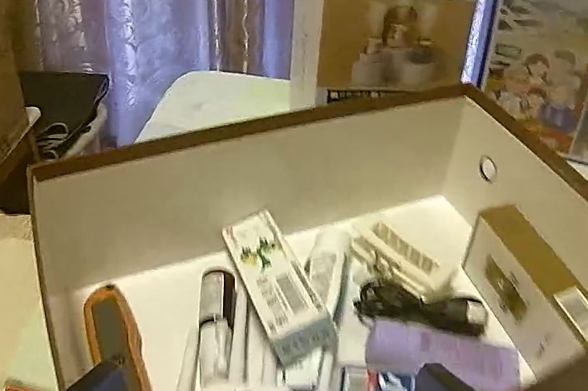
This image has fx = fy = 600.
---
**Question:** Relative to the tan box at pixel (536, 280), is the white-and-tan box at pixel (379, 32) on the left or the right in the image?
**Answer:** left

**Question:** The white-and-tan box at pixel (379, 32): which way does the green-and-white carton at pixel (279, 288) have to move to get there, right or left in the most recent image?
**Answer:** right

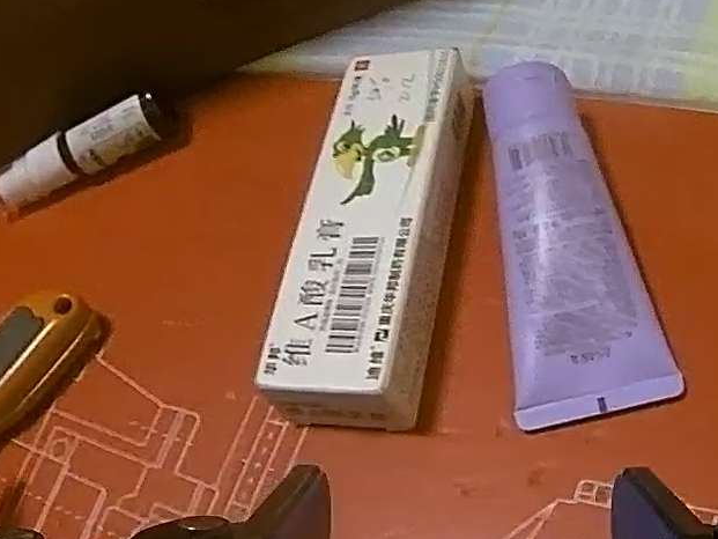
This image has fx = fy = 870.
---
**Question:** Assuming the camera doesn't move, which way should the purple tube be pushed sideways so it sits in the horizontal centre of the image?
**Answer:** left

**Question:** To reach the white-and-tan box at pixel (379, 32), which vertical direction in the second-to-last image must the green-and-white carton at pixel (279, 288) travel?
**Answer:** up

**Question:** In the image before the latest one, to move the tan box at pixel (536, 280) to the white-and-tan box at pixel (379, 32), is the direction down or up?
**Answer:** up

